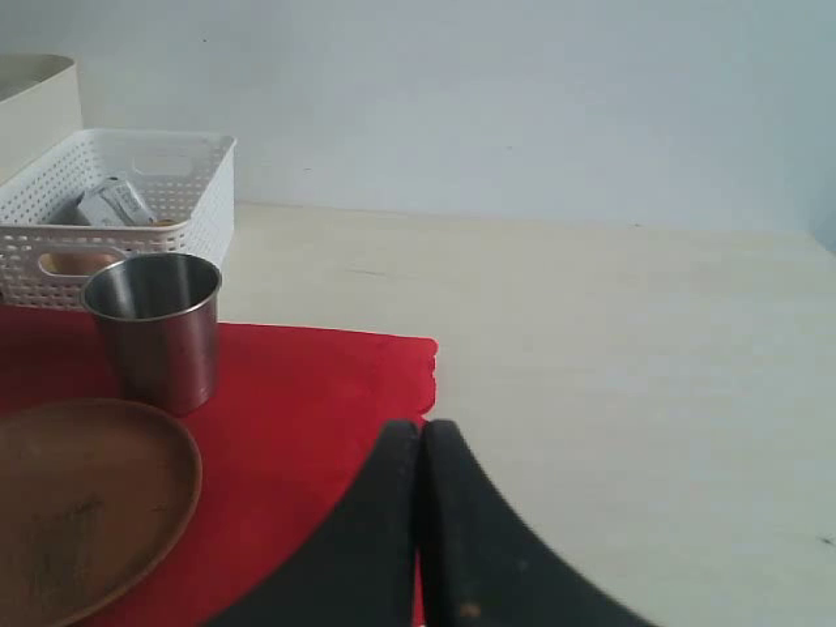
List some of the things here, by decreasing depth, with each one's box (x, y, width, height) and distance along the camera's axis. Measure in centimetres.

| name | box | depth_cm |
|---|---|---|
| white plastic basket | [0, 129, 235, 181] | 62.7 |
| white box | [0, 55, 82, 129] | 53.2 |
| stainless steel cup | [81, 253, 141, 161] | 41.0 |
| red cloth | [0, 307, 436, 320] | 39.6 |
| brown plate | [0, 400, 201, 227] | 33.7 |

